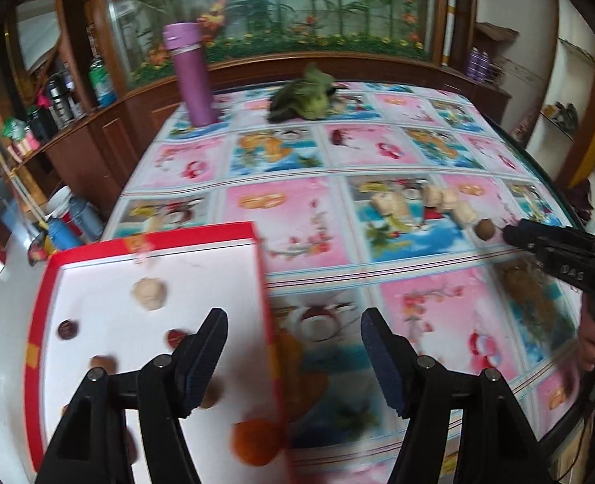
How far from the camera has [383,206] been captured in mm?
262

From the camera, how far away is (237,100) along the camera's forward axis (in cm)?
48.6

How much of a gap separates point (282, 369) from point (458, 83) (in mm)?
1639

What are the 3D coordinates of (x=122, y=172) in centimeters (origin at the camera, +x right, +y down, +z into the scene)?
(-102.5, -42.0, 114.5)

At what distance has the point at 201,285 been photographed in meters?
0.205

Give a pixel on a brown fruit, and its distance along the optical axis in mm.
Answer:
(103, 364), 132 mm

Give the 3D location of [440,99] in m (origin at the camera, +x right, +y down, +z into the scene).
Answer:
(0.365, -0.364, 0.475)

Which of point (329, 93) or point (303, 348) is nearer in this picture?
point (303, 348)

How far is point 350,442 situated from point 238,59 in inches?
53.61

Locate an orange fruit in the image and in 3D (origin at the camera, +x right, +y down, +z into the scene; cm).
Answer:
(256, 441), at (-2.4, 11.6, 10.8)

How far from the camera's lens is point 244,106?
0.461 metres

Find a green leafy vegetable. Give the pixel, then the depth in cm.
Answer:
(301, 93), 34.1 cm

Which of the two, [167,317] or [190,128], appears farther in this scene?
[190,128]

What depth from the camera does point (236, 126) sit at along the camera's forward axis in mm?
402

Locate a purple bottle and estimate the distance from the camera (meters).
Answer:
(192, 74), 0.336 meters

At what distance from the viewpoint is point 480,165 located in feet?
1.066

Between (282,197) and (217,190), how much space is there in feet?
0.273

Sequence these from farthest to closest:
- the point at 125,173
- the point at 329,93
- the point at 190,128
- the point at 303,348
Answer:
the point at 125,173, the point at 190,128, the point at 329,93, the point at 303,348

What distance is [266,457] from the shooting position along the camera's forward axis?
0.104 metres

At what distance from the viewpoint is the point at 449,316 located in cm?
18.2

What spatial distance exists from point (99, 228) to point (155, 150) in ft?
4.230
